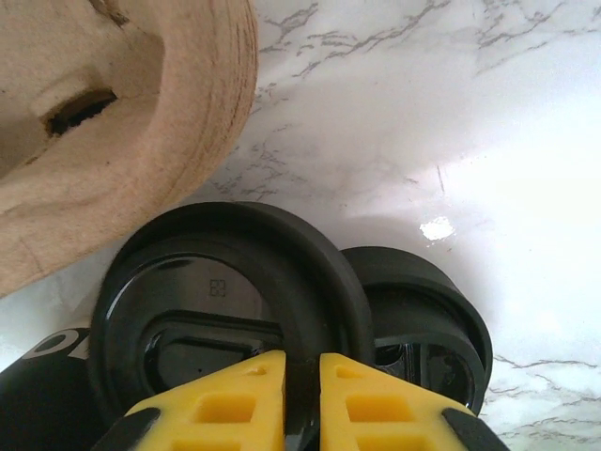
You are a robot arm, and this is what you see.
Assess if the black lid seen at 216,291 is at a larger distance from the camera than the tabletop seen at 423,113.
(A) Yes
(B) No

(B)

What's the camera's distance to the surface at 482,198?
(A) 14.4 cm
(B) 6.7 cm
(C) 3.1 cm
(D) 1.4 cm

(A)

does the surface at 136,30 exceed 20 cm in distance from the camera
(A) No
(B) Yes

(A)

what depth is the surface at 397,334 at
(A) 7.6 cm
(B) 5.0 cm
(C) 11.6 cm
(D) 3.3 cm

(C)

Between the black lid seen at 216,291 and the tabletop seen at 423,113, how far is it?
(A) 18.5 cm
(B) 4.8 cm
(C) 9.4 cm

(C)

